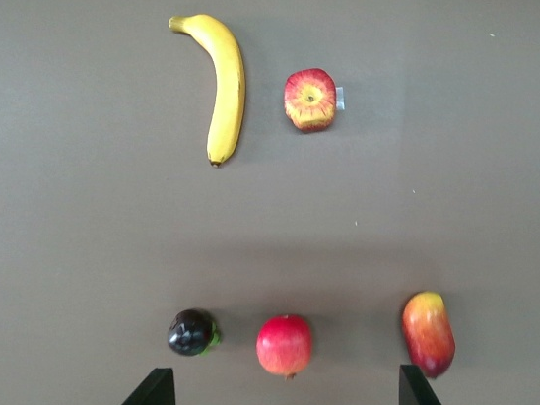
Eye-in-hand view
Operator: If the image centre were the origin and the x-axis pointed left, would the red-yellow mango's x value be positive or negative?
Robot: negative
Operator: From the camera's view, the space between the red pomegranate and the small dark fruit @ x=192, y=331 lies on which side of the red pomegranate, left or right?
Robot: left
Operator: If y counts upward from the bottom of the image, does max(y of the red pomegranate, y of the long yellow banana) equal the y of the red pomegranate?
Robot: no
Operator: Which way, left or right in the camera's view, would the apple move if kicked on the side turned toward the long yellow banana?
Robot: right
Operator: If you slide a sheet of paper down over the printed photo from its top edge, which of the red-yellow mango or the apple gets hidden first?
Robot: the apple
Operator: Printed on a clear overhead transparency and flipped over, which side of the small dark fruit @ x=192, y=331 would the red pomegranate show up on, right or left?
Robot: left
